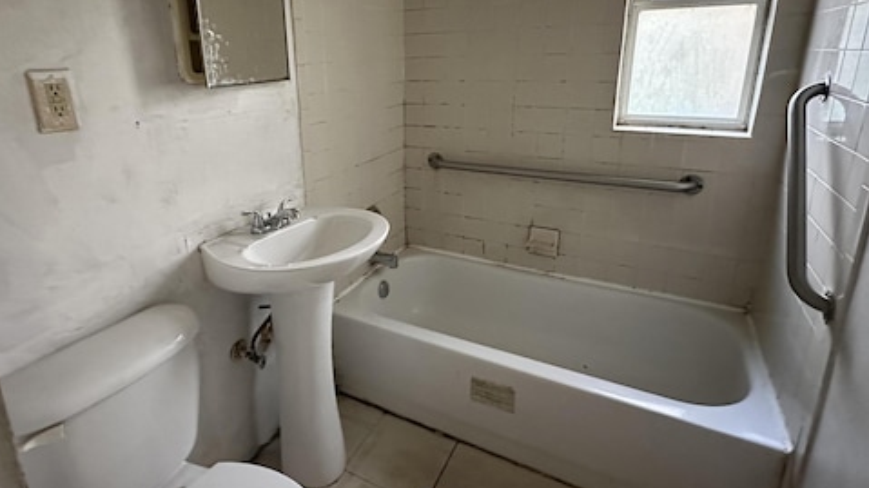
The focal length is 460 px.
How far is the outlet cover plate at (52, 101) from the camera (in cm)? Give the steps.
Endpoints: (47, 69), (58, 133)
True size ≈ 13.4 cm
Size in the image = √((58 − 47)² + (133 − 69)²) = 65 px
Depth = focal length × true size ÷ size in the image = 460 × 13.4 ÷ 65 = 94.8 cm
